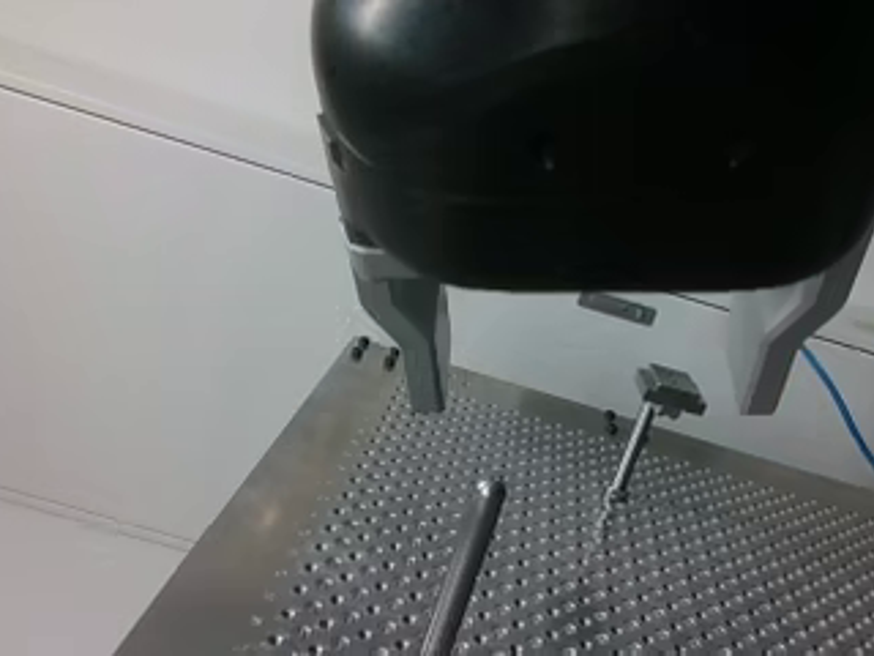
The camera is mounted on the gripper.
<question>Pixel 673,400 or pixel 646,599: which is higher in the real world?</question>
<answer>pixel 673,400</answer>
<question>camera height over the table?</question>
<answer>0.314 m</answer>
